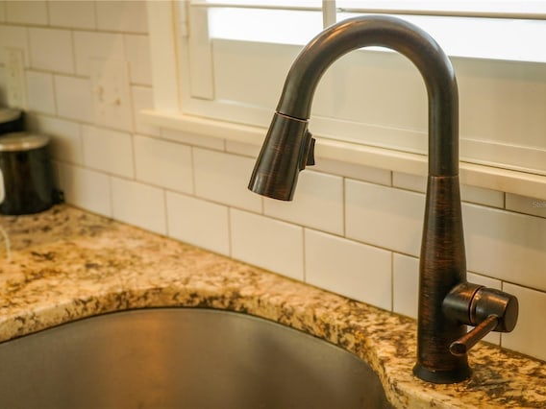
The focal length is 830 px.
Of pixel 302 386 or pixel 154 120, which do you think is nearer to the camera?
pixel 302 386

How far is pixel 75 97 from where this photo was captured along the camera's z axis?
175cm

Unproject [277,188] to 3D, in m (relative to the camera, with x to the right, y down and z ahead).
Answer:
(0.00, -0.02, 0.94)

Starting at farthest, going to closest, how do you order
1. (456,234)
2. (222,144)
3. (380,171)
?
1. (222,144)
2. (380,171)
3. (456,234)

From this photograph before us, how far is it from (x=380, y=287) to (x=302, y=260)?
0.53 ft

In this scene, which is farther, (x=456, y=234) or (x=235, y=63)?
(x=235, y=63)

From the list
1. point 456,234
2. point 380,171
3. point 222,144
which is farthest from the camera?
point 222,144

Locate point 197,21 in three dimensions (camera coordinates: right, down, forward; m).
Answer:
(-0.13, -0.31, 1.43)

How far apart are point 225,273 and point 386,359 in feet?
1.34

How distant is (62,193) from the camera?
1.86 meters

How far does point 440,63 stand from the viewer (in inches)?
37.2

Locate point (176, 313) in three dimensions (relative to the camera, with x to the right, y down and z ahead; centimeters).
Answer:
(-16, 18, 139)

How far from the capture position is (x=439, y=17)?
42.6 inches

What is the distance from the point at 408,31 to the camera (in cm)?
93

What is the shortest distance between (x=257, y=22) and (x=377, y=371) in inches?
22.7

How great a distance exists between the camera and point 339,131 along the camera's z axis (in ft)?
4.10

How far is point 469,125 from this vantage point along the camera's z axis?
3.61ft

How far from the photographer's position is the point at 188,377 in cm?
139

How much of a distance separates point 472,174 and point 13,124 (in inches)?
45.7

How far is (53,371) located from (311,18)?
2.28 feet

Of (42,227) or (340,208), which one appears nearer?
(340,208)

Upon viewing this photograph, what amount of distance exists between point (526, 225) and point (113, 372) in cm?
72

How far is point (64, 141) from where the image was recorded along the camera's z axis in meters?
1.82
